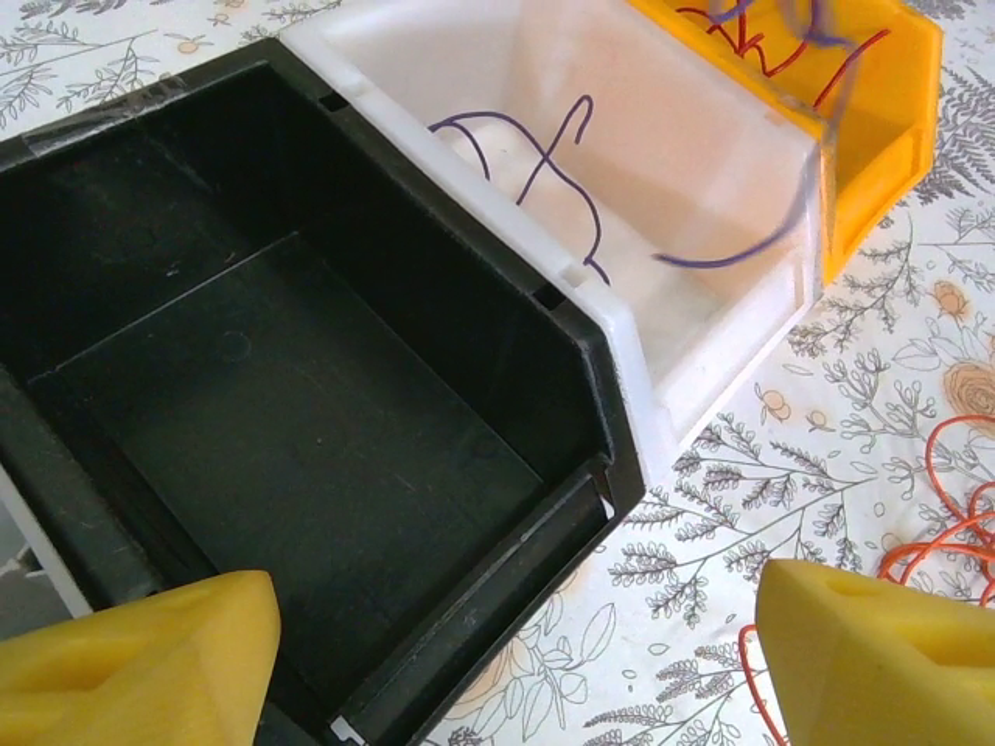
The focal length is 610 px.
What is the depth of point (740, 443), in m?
0.24
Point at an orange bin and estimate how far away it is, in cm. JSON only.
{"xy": [879, 159], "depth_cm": 26.9}
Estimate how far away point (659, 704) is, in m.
0.19
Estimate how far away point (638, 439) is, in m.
0.18
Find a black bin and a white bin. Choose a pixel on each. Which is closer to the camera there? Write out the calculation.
Black bin: pixel (282, 366), depth ≈ 21.9 cm
White bin: pixel (686, 167), depth ≈ 24.3 cm
Depths: 21.9 < 24.3
Closer: black bin
